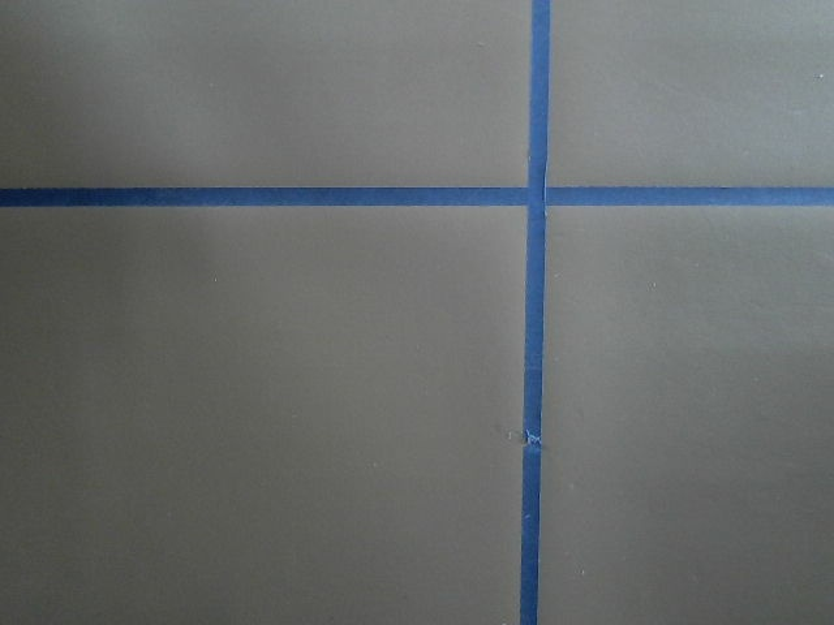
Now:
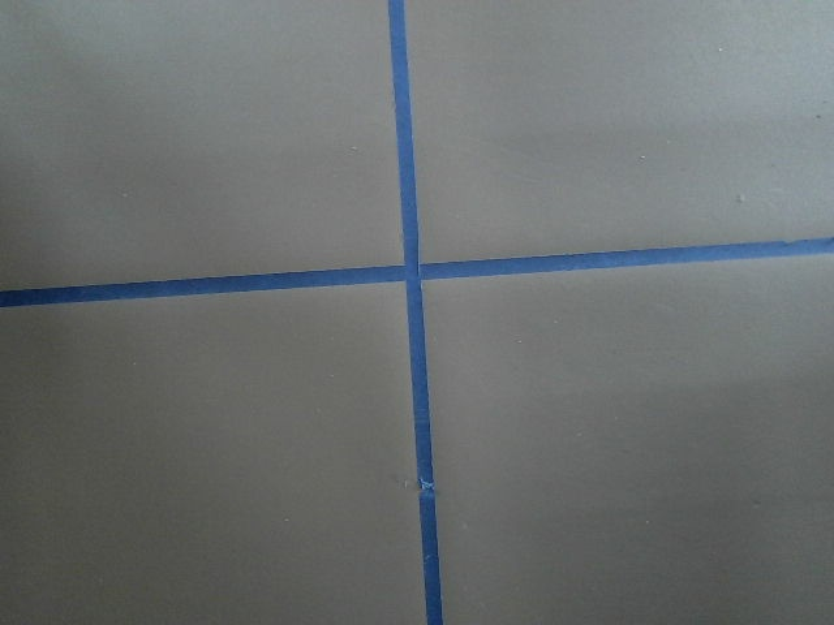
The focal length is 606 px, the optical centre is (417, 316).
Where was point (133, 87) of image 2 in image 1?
out of view
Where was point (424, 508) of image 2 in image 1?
[528, 463]
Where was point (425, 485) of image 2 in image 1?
[531, 438]
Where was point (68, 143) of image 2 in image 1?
[149, 20]
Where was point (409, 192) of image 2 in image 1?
[541, 100]
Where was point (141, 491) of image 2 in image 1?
[216, 421]
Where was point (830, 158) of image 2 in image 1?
out of view
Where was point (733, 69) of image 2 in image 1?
out of view
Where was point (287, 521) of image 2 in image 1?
[374, 466]
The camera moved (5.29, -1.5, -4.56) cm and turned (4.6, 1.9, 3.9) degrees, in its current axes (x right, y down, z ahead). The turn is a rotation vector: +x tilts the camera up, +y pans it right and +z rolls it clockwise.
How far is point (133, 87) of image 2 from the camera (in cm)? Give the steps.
Match in image 1: out of view, so can't triangulate
Depth by eye ≈ 37.6 cm
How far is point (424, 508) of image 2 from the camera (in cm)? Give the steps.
Match in image 1: (528, 463)
Lens distortion: small
Corrected for the turn = (528, 463) rotated by (-4.6, -1.9, -3.9) degrees = (521, 507)
Shift in x = 521 - 424 = 97 px
Pixels from centre = 521 - 417 = 104 px
Depth = (focal length × move right - pixels from centre × move ahead) / shift = (606 × 5.29 - 104 × (-4.56)) / 97 = (3205.74 - (-474.24)) / 97 = 3679.98 / 97 = 37.9 cm
